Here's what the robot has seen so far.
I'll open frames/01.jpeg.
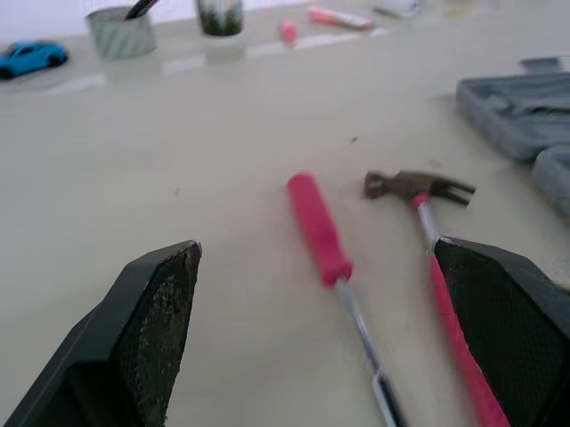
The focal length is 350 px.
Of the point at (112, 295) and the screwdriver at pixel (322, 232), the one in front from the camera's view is the point at (112, 295).
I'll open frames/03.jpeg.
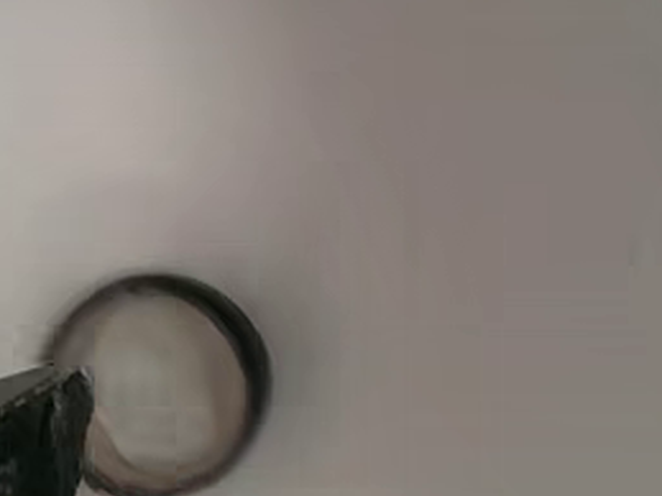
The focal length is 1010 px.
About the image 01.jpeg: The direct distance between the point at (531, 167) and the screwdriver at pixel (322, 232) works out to 18.9 cm.
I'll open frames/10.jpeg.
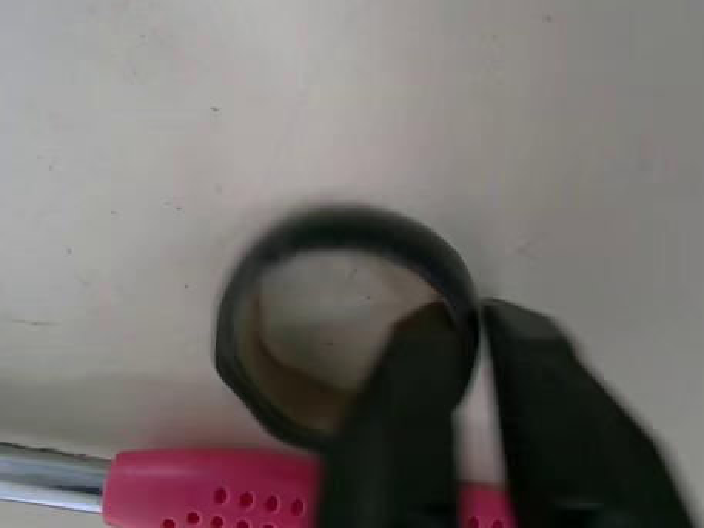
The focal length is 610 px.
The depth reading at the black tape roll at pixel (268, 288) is 9.8 cm.
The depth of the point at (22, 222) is 10.3 cm.
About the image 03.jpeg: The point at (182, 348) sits 18.0 cm from the camera.
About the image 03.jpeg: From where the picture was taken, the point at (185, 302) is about 17.7 cm away.
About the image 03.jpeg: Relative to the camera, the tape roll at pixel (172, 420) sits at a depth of 17.9 cm.
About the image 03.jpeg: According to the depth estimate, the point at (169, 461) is 17.8 cm from the camera.
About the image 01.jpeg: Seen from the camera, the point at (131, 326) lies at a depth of 6.0 cm.
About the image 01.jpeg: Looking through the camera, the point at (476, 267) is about 8.1 cm away.
